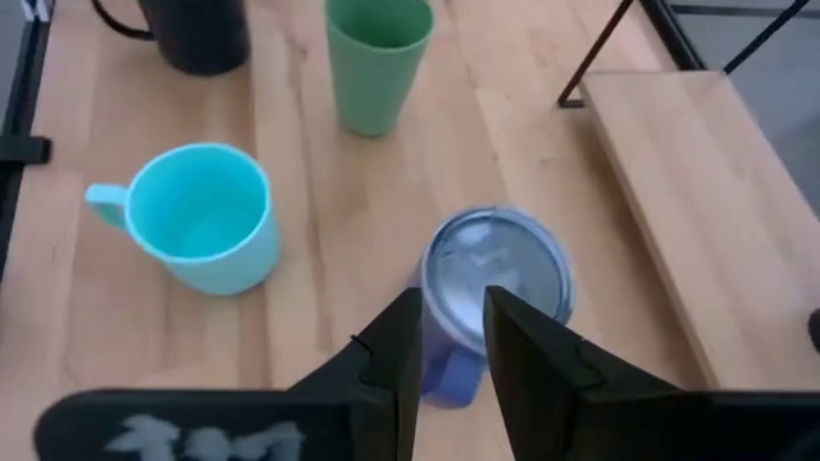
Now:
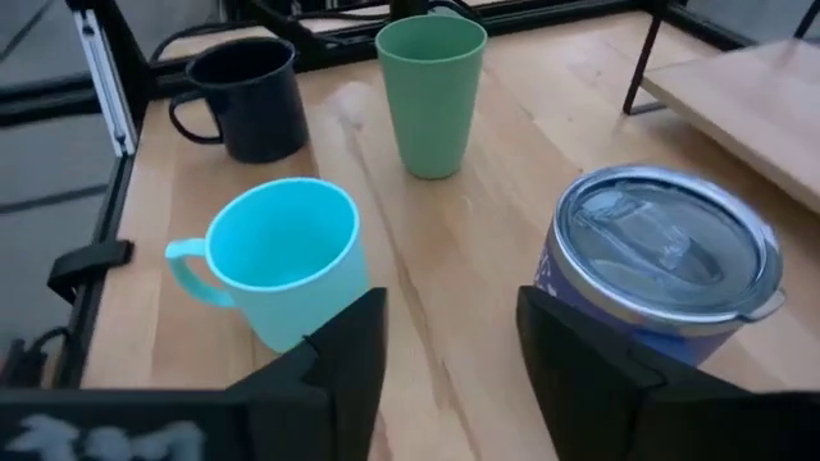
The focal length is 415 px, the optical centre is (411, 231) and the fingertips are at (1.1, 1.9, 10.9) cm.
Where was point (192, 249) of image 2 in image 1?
[113, 197]
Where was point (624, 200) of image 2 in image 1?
[489, 237]
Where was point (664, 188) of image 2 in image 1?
[523, 232]
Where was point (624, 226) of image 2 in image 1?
[478, 261]
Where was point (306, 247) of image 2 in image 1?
[223, 213]
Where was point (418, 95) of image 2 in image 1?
[357, 71]
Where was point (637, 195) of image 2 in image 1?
[500, 234]
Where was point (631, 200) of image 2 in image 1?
[493, 239]
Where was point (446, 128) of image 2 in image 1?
[380, 101]
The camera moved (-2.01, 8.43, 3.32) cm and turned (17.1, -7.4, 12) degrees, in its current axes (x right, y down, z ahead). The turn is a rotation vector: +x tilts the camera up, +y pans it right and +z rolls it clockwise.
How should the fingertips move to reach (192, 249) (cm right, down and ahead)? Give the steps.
Same point in image 1: (113, 197)
Lens distortion: small
Without the rotation = (113, 197) rotated by (-17.1, 7.4, -12) degrees = (190, 375)
Disparity in y = 375 − 249 = 126 px
Pixels from centre = 375 − 231 = 144 px
Depth = (focal length × move down − pixels from centre × move ahead) / disparity = (415 × 8.43 − 144 × 3.32) / 126 = (3498.45 − 478.08) / 126 = 3020.37 / 126 = 24.0 cm
Right of the camera = (x − centre x) × depth / focal length = (192 − 411) × 24.0 / 415 = -12.7 cm
Down from the camera = (y − centre y) × depth / focal length = (249 − 231) × 24.0 / 415 = 1.0 cm
Offset = (right, down, depth) − fingertips = (-12.7, 1.0, 24.0) − (1.1, 1.9, 10.9) = (-13.8, -0.9, 13.1) cm
Is that point where the fingertips would close? no
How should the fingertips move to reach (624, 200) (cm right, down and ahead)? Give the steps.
Same point in image 1: (489, 237)
Lens distortion: small
Without the rotation = (489, 237) rotated by (-17.1, 7.4, -12) degrees = (564, 343)
Disparity in y = 343 − 200 = 143 px
Pixels from centre = 343 − 231 = 112 px
Depth = (focal length × move down − pixels from centre × move ahead) / disparity = (415 × 8.43 − 112 × 3.32) / 143 = (3498.45 − 371.84) / 143 = 3126.61 / 143 = 21.9 cm
Right of the camera = (x − centre x) × depth / focal length = (624 − 411) × 21.9 / 415 = 11.2 cm
Down from the camera = (y − centre y) × depth / focal length = (200 − 231) × 21.9 / 415 = -1.6 cm
Offset = (right, down, depth) − fingertips = (11.2, -1.6, 21.9) − (1.1, 1.9, 10.9) = (10.1, -3.5, 11.0) cm
Is that point where the fingertips would close? no
